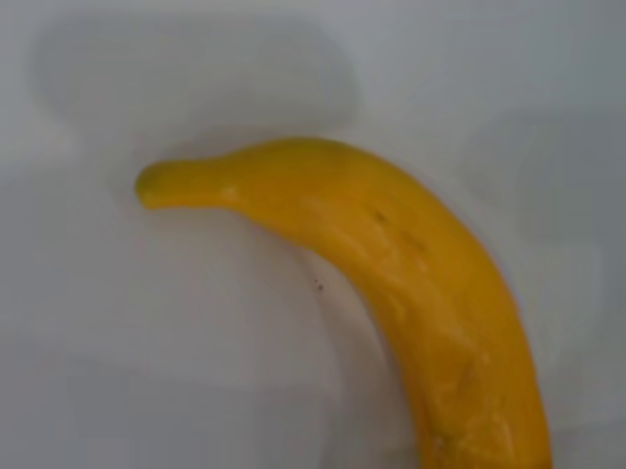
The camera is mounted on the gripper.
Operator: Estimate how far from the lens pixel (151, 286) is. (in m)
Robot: approximately 0.17 metres
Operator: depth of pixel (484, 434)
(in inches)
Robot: approximately 6 inches
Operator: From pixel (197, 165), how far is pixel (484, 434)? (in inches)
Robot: approximately 4 inches
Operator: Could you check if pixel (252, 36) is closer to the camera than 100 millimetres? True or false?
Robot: false
